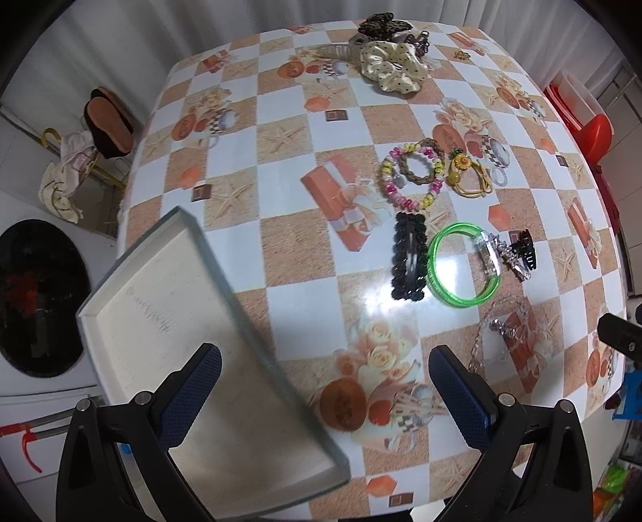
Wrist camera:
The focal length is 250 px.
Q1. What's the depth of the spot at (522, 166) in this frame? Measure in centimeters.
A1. 21.8

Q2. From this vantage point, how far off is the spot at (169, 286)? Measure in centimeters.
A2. 21.9

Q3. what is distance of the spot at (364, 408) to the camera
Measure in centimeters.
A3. 19.3

